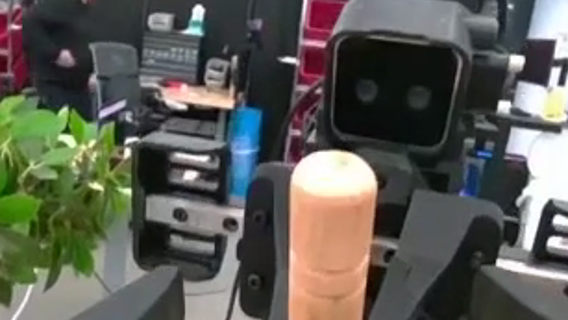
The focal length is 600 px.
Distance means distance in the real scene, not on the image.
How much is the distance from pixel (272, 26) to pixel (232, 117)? It's about 79.1 cm.
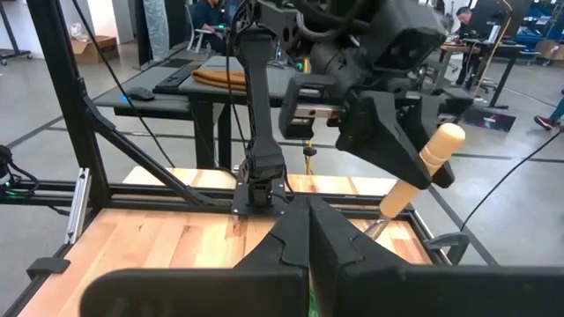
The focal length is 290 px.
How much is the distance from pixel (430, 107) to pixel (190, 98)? It's about 94.2 cm.
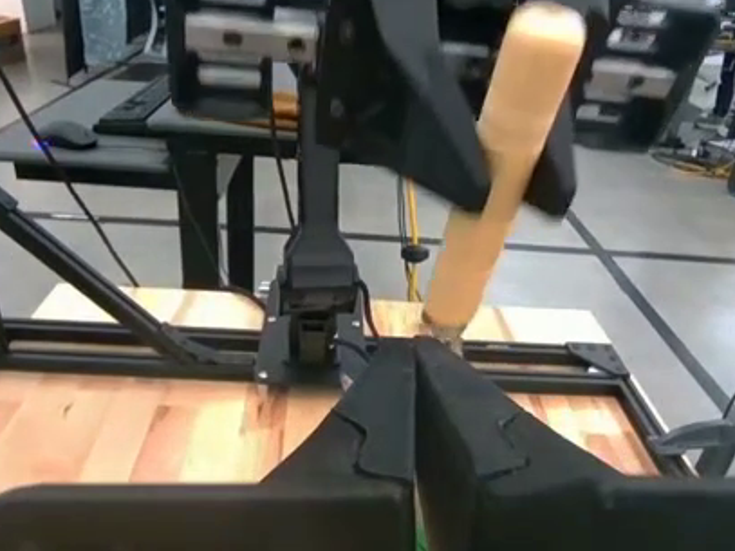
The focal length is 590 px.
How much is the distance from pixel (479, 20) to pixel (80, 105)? It's about 127.9 cm.
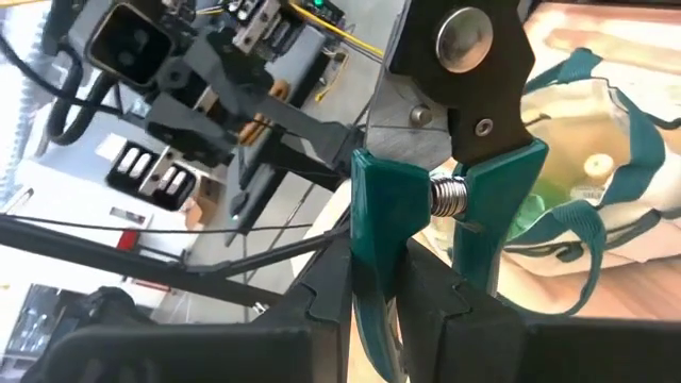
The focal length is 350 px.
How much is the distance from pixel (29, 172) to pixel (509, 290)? It's about 564.8 cm.
